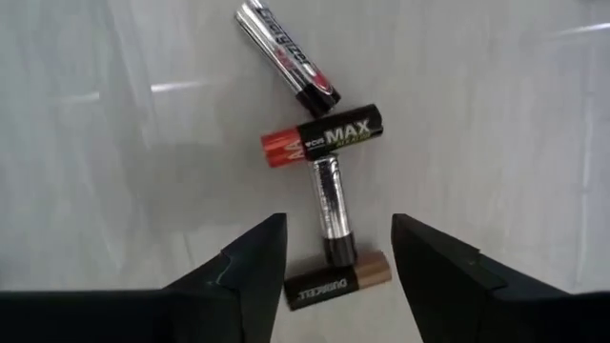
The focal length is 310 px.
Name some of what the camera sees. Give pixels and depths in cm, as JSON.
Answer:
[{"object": "tabletop", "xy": [496, 114], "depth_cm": 14.6}, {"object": "silver battery", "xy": [331, 210], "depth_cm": 13.5}]

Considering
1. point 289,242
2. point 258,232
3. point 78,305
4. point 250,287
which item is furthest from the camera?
point 289,242

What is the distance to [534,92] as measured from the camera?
0.147m

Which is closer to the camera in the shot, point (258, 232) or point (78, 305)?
point (78, 305)

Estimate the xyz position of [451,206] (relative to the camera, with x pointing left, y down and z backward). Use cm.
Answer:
(-7.0, 1.6, -15.2)

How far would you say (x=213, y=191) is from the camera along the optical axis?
133 millimetres

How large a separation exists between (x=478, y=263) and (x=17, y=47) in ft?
0.540

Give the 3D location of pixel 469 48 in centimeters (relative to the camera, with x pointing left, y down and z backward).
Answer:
(-7.3, -5.6, -13.8)

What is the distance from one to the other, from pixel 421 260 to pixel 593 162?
14.5cm

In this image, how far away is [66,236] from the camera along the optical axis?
127 millimetres

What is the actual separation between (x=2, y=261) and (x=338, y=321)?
148mm

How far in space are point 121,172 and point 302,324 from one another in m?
0.108

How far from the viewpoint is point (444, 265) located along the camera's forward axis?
7.1 cm

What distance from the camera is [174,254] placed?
5.34 inches

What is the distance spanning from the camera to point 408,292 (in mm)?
91

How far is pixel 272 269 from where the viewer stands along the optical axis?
83 mm

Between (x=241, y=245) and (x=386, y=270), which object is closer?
(x=241, y=245)

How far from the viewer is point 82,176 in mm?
124
